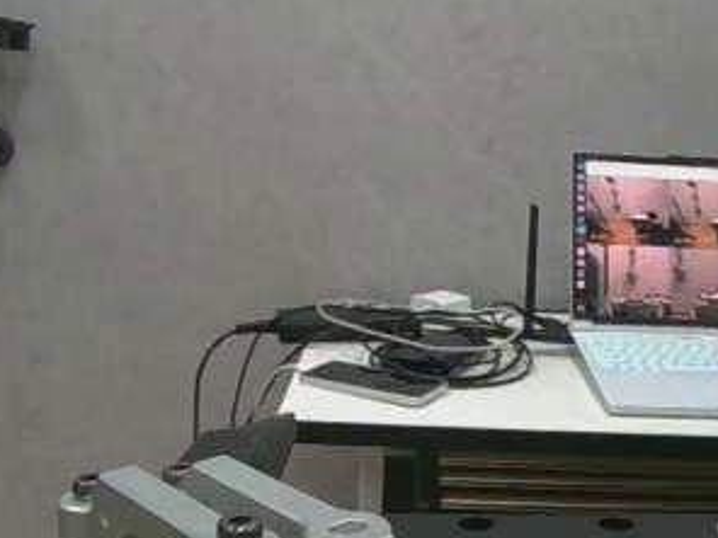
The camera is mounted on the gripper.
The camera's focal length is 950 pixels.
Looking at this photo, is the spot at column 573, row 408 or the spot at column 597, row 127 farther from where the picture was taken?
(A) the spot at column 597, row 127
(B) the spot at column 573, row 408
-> (A)
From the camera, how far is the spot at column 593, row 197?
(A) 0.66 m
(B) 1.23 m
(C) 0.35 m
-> (B)
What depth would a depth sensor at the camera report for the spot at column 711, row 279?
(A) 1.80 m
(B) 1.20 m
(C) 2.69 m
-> (B)
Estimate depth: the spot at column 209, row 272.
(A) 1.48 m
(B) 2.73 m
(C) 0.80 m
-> (A)
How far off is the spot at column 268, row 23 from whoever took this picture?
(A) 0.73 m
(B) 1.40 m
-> (B)
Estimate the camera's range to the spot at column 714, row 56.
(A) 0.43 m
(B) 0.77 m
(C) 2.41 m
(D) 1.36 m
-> (D)
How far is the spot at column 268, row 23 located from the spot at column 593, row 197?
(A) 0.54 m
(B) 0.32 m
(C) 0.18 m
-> (A)
